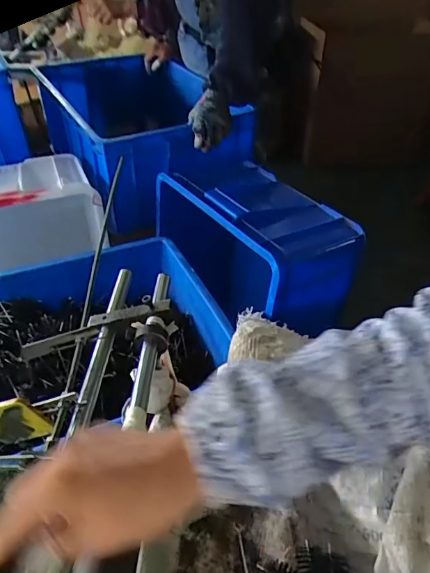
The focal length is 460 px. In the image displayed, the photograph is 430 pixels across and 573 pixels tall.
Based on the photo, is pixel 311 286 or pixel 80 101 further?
pixel 80 101

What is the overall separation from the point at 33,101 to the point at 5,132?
0.61m

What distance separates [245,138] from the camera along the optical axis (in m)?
1.01

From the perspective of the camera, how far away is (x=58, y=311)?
2.858ft

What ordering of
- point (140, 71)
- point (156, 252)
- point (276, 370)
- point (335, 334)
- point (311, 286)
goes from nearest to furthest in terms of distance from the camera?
1. point (276, 370)
2. point (335, 334)
3. point (311, 286)
4. point (156, 252)
5. point (140, 71)

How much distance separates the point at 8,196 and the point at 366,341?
781 mm

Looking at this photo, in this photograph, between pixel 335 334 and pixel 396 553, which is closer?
pixel 335 334

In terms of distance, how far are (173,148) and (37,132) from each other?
2.866 feet

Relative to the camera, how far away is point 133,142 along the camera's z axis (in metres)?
0.94

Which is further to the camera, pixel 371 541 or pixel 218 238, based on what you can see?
pixel 218 238

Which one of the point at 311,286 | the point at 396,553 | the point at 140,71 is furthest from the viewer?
the point at 140,71

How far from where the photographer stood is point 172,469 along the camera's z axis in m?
0.25

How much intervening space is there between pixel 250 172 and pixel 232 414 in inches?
31.45

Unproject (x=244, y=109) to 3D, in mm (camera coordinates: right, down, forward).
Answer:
(64, -383, 989)

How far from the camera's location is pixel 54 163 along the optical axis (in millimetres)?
1048

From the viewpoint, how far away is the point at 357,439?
0.907 feet

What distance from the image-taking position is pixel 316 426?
26.3cm

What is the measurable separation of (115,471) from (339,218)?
750 millimetres

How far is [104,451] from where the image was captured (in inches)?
10.05

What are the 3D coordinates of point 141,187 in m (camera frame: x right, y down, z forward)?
(-0.155, -0.210, 0.966)

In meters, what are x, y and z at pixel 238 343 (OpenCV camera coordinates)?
(0.030, 0.072, 0.579)

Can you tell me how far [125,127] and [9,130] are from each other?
1.322 ft

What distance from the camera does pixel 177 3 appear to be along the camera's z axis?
3.447 ft
